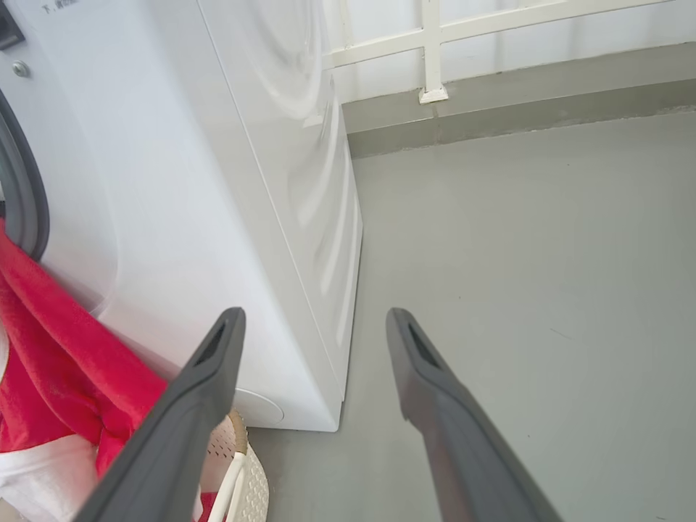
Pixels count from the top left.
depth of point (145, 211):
8.9 in
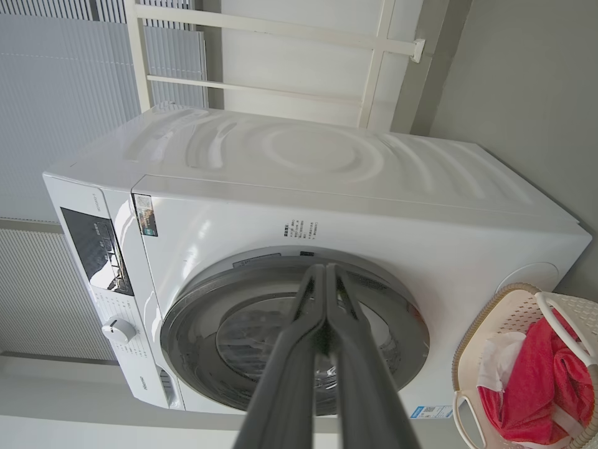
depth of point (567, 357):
15.7 in
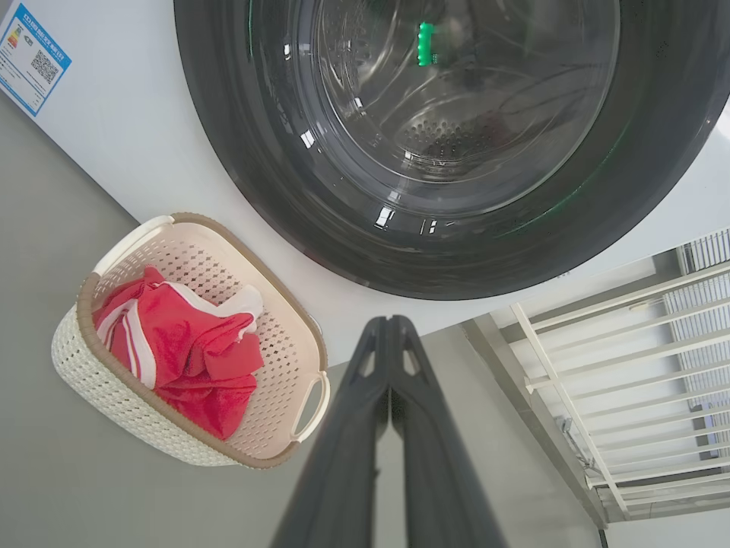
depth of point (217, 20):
14.6 in
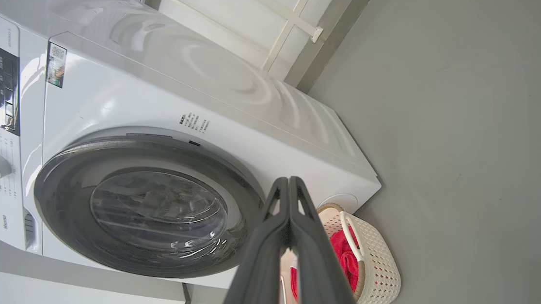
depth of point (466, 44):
21.9 in
